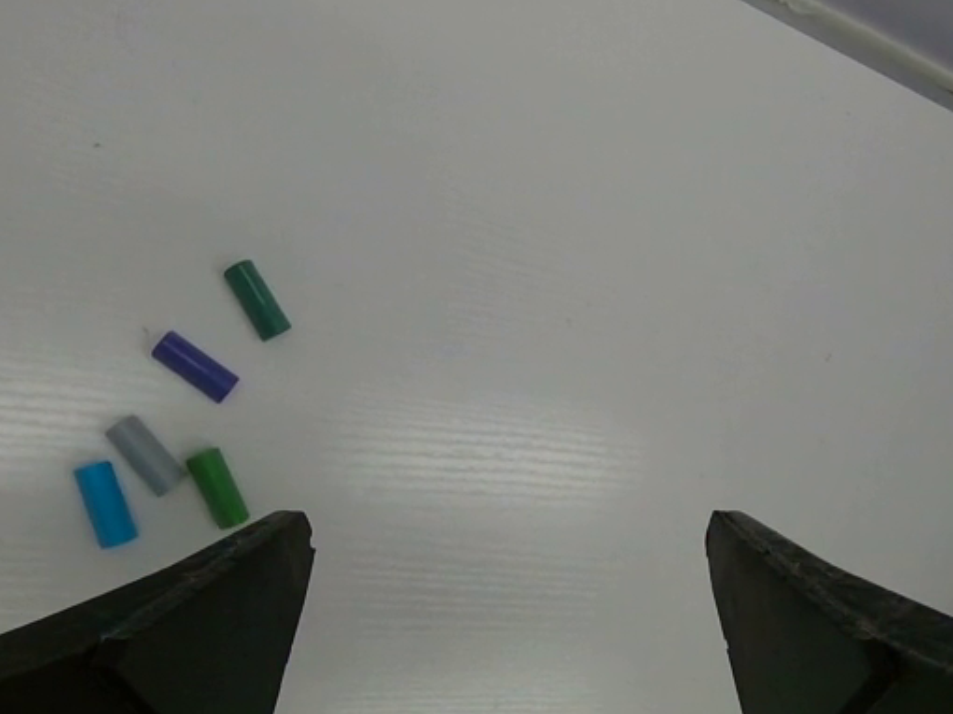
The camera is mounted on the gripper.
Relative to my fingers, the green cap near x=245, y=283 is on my left.
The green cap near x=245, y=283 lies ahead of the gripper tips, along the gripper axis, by 5.6in.
